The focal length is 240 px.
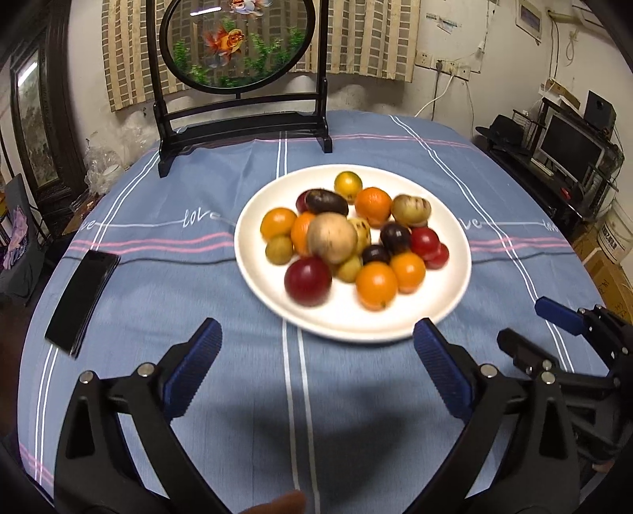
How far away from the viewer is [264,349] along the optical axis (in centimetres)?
18.9

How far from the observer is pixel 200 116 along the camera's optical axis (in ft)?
3.115

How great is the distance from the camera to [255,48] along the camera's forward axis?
33.2cm

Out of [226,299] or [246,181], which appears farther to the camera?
[246,181]

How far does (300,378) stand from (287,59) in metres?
0.511

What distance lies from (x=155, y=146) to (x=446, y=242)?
67.6 centimetres

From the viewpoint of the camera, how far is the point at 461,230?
250mm

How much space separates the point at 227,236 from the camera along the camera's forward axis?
0.262 metres

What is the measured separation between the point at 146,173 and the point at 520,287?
0.667 metres

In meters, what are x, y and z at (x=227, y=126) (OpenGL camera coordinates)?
(-0.186, 0.261, -0.439)

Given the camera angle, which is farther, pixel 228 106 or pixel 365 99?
pixel 365 99

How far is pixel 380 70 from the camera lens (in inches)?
30.38

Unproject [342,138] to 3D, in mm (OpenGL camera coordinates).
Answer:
(58, 241, -485)

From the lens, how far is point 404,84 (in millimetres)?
924

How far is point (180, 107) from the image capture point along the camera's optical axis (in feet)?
2.935

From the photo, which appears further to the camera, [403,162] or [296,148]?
[296,148]

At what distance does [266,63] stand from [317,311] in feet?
1.495
